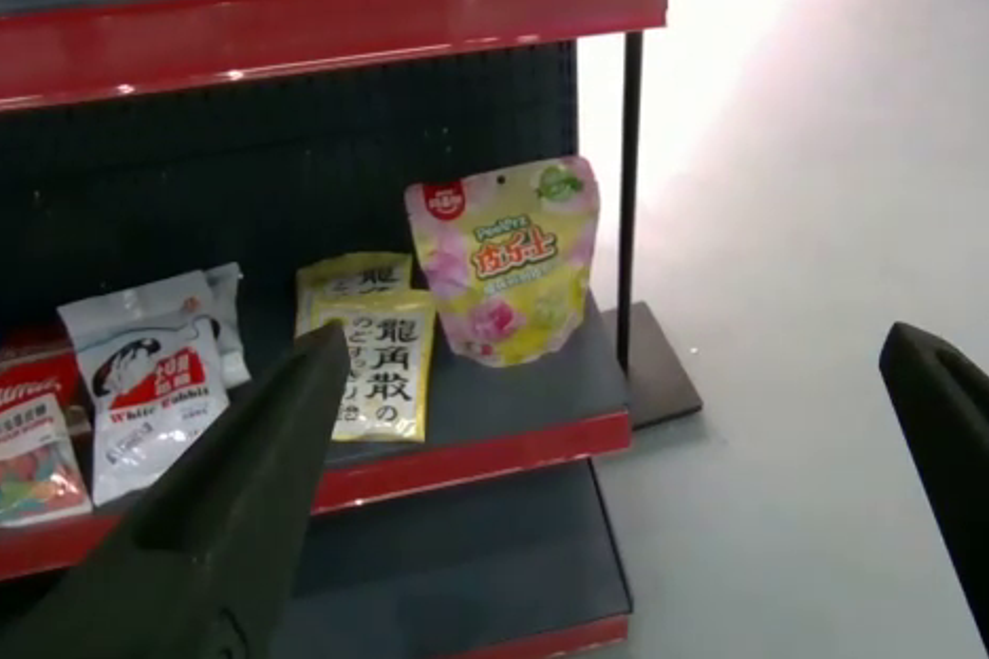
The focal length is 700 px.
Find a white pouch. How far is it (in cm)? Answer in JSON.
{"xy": [140, 328], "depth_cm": 70.7}
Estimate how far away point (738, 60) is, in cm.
215.7
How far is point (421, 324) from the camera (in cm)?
74.7
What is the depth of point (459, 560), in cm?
103.8
